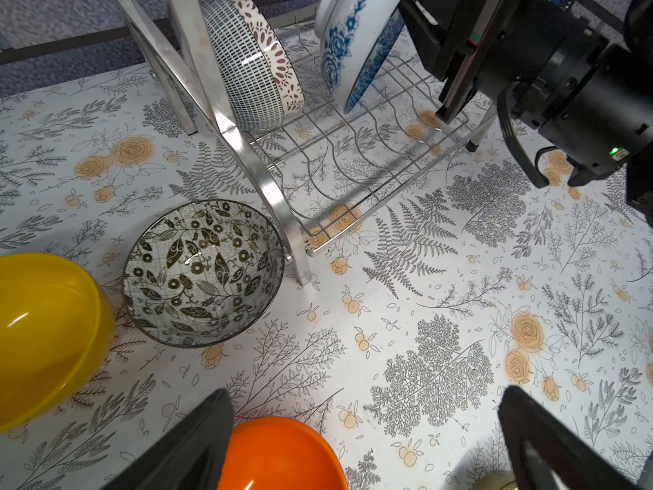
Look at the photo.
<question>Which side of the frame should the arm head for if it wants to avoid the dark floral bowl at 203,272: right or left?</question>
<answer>Right</answer>
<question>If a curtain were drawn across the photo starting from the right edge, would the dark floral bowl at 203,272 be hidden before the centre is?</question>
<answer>No</answer>
